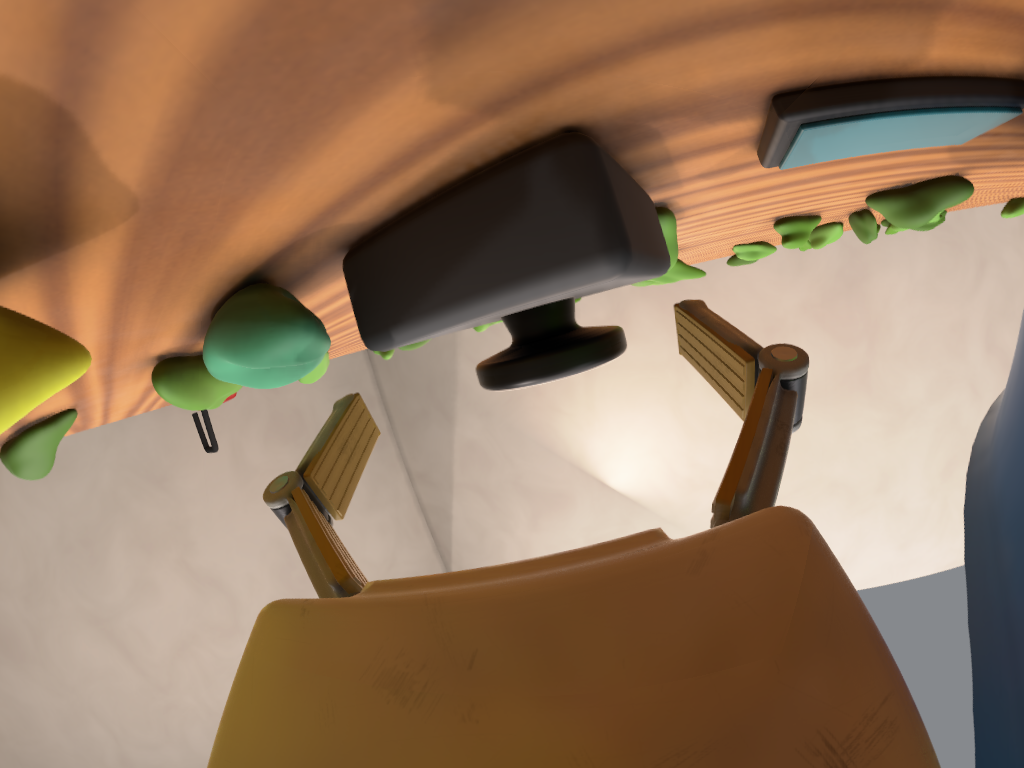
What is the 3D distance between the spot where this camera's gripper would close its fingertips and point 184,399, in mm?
207

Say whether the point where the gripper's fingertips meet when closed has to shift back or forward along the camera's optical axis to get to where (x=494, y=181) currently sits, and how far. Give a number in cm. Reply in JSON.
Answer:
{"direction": "back", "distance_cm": 6.9}

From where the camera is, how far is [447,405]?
2479mm

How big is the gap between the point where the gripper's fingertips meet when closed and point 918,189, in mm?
419

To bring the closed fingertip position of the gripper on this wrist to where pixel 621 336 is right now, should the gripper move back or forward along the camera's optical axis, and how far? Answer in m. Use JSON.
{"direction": "back", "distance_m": 0.020}

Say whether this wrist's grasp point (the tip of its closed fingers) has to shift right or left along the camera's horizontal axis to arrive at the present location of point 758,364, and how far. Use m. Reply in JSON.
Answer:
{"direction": "right", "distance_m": 0.077}

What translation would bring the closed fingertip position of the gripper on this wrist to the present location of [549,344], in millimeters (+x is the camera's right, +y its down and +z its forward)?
(11, -9, -27)

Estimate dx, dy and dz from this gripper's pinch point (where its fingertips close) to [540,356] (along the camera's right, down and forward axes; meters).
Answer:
(0.008, -0.004, -0.033)

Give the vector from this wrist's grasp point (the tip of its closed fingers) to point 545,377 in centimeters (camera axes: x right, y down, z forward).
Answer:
(0.9, 0.3, -3.2)

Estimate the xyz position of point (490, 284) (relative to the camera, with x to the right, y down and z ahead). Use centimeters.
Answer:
(-0.6, -2.9, 11.3)

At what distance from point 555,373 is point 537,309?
0.029 m

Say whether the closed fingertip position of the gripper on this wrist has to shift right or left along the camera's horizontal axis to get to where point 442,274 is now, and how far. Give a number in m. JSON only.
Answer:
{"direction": "left", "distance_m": 0.024}

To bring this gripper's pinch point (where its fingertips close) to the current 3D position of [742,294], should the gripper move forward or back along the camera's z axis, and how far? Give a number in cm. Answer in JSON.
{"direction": "forward", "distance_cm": 133.3}

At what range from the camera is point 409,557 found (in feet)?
8.880

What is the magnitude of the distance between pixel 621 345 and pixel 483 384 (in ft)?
0.186

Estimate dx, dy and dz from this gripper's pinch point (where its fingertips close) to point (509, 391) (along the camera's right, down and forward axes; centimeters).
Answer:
(-1.6, 4.7, 205.2)

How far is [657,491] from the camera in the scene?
6.372 feet

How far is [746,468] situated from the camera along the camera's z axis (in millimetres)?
75

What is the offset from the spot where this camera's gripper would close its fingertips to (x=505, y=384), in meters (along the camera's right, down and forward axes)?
(-0.005, 0.006, -0.025)

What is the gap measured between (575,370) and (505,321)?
0.040m
